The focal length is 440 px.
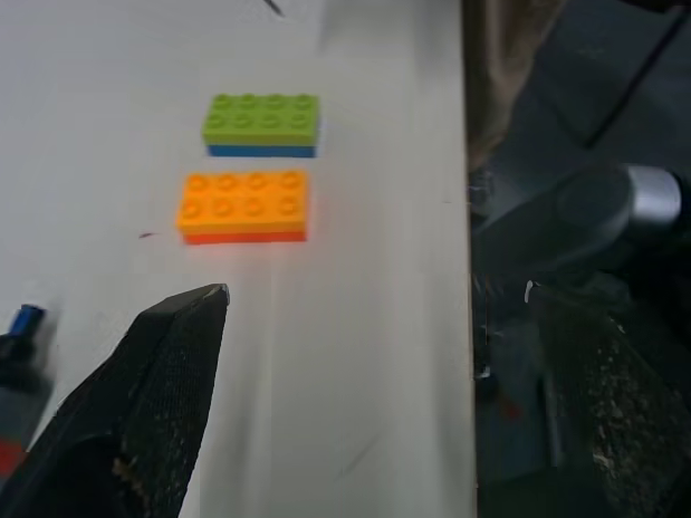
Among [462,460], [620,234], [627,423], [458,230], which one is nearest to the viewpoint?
[627,423]

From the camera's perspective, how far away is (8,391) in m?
0.162

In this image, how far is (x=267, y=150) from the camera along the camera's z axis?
0.802ft

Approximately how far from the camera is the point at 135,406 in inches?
2.39

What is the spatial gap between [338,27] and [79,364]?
0.261 metres

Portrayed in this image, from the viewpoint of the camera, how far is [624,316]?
74 mm

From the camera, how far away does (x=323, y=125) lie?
0.258 meters

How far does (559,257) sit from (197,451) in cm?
38.6

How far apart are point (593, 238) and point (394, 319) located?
25.5 cm

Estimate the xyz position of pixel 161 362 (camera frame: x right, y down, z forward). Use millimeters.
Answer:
(-28, 16, 68)

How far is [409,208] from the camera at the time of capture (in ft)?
0.739

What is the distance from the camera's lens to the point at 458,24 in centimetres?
30.2

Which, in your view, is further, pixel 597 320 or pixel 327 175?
pixel 327 175

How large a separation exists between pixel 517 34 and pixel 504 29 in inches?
1.20

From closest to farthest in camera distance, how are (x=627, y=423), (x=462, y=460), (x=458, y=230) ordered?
(x=627, y=423) < (x=462, y=460) < (x=458, y=230)

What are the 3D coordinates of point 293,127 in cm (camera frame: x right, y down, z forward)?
(-2.7, -6.9, 23.6)

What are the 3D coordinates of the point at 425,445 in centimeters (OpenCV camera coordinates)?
(3.0, 7.0, 16.7)

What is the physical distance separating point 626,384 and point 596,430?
0.040 feet

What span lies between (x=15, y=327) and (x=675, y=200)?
0.428 meters

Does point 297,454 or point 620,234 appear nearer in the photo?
point 297,454

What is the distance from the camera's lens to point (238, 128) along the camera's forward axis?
23.9 cm

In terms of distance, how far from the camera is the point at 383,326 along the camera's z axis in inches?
7.60
